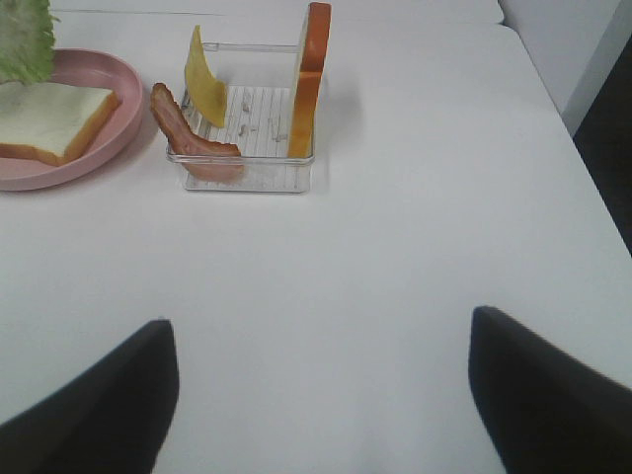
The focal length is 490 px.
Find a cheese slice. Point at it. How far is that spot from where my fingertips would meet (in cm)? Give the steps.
Where the fingertips would meet: pixel (317, 347), depth ≈ 12.0 cm
Cheese slice: pixel (314, 35), depth ≈ 42.1 cm
Forward = object depth - fingertip depth = 42.1 - 12.0 = 30.1 cm
Right of the fingertips ≈ -0.2 cm
Down from the fingertips ≈ -18.8 cm
Total distance = √(forward² + right² + down²) = √(30.1² + (-0.2)² + (-18.8)²) = 35.5 cm
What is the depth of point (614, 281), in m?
0.41
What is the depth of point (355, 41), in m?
0.64
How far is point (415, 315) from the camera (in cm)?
39.0
